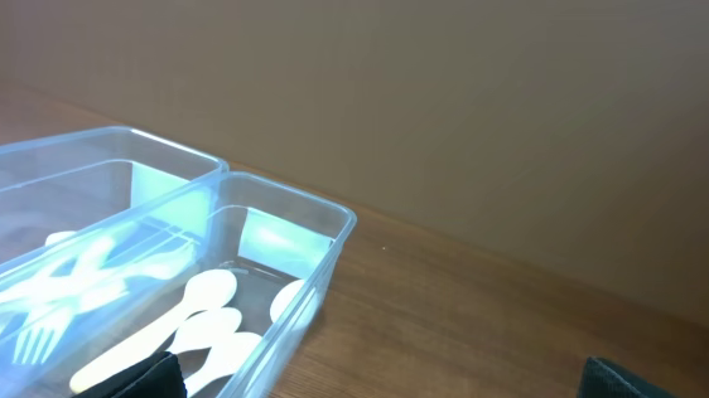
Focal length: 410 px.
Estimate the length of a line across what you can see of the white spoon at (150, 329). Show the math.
Actual size ≈ 15.2 cm
Edge pixels: (69, 384), (233, 274)
Size in pixels = sqrt((233 - 69)^2 + (384 - 274)^2) = 197 px
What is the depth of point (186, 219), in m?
0.356
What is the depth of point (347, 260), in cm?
48.9
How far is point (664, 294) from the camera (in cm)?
59.4
